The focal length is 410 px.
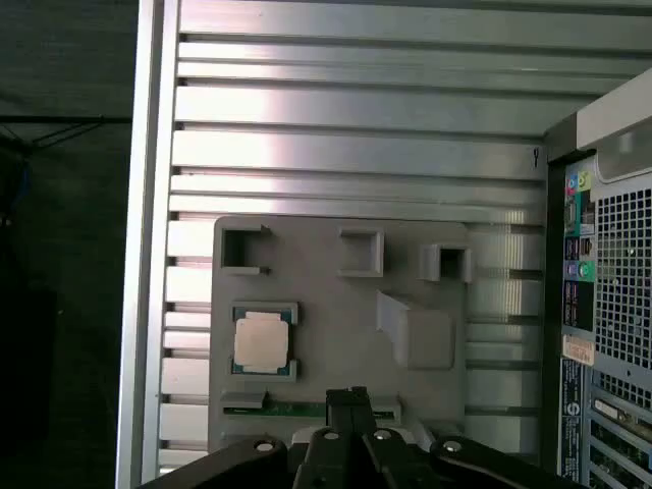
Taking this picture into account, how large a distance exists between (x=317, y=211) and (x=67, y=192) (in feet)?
3.823

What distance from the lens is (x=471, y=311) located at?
351 mm

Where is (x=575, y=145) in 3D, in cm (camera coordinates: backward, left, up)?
(-30.0, -18.8, 7.8)

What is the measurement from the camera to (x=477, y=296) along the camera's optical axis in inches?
13.83

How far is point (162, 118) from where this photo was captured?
356mm

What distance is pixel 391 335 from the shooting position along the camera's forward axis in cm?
28.5

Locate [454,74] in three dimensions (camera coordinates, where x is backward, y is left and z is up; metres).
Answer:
(-0.357, -0.116, 0.155)

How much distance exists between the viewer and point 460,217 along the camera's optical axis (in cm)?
35.3

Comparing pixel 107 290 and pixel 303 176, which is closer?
pixel 303 176

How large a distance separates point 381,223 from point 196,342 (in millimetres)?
191

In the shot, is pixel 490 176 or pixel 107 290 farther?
pixel 107 290

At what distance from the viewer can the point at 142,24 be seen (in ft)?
1.177

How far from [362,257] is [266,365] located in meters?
0.120

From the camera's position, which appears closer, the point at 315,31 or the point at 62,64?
the point at 315,31

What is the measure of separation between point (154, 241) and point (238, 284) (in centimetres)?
8.5

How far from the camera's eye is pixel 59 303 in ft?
3.930

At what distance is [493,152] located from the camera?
0.355m

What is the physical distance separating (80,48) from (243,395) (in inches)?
53.48

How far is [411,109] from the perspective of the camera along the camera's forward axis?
14.03 inches

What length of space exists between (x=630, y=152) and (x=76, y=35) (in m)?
1.500

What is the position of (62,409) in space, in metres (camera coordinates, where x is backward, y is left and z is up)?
(-1.186, 0.775, -0.476)
